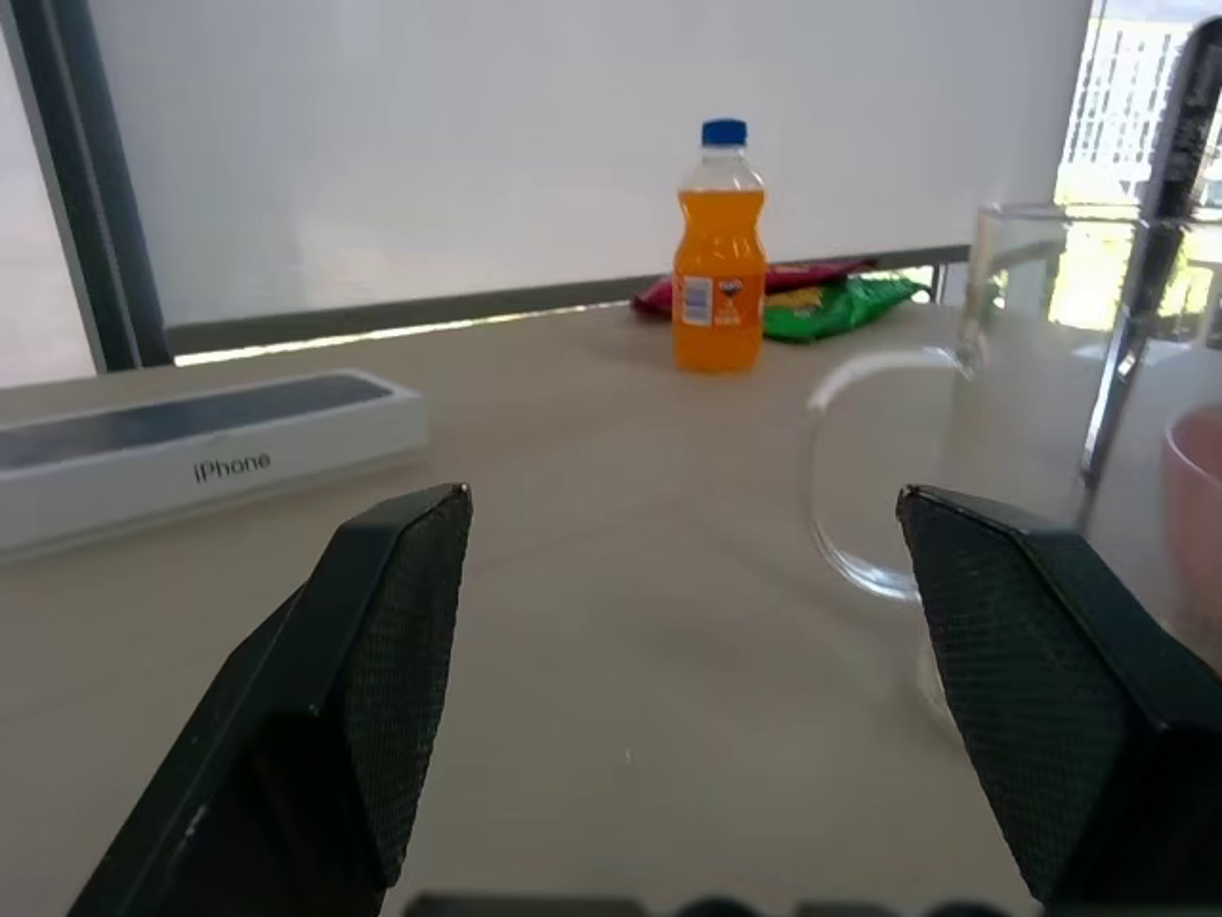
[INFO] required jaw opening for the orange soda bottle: 0.053 meters
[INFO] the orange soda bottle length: 0.162 meters
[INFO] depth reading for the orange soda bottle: 0.492 meters
